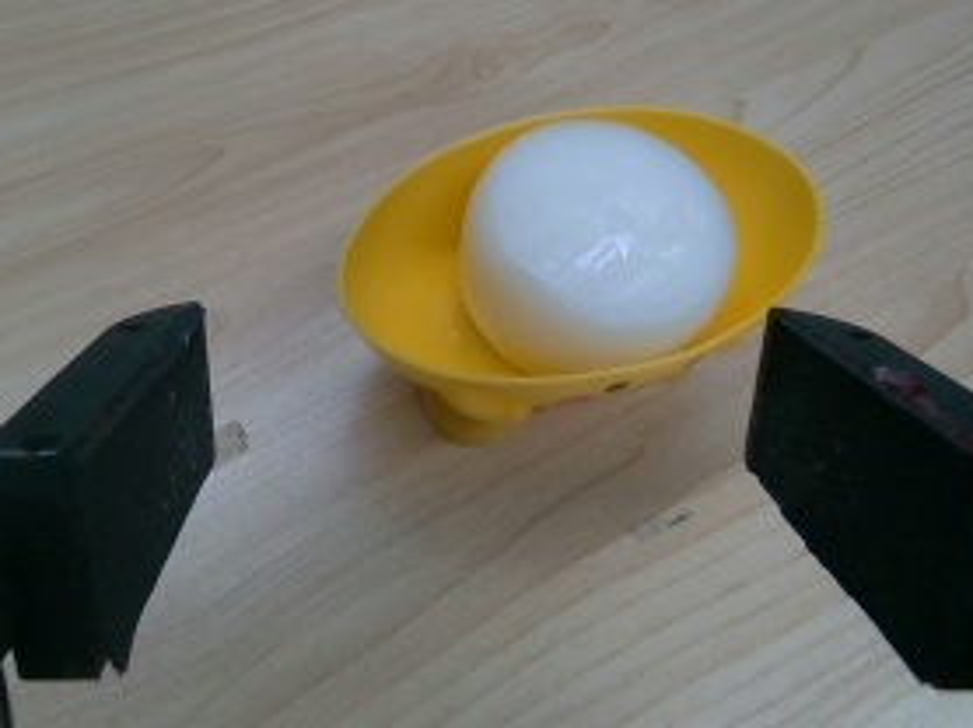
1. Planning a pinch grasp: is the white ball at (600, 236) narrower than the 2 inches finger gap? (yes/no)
no
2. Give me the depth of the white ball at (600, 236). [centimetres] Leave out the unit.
17.4
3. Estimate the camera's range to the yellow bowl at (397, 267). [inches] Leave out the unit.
7.9
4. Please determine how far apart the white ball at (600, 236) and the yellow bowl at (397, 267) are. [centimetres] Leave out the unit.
5.4
